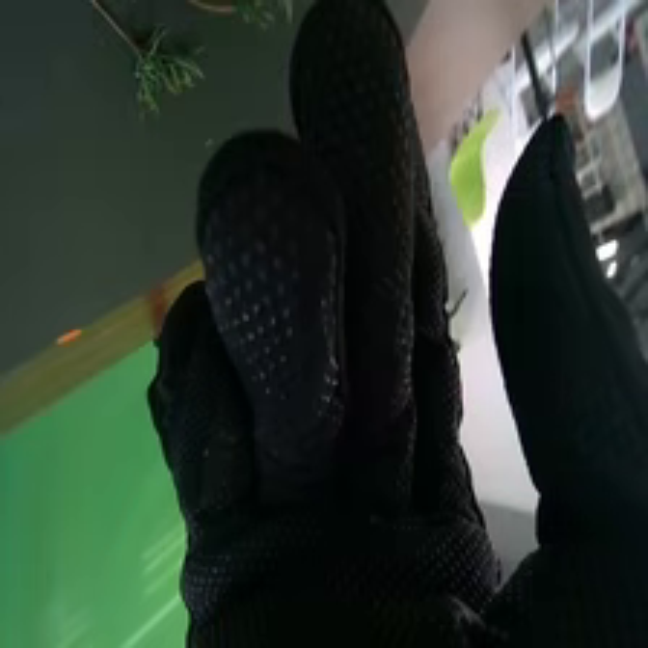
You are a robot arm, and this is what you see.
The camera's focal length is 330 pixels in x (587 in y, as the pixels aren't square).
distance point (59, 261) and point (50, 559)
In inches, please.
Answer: ~45.4 inches.
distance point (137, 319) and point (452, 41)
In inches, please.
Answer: ~14.6 inches.
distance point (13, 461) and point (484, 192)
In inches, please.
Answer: ~119.2 inches.
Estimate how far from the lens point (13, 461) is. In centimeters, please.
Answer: ~101.7 centimeters.
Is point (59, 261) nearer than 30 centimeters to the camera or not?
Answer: Yes.
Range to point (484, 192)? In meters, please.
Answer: ~2.762 meters.
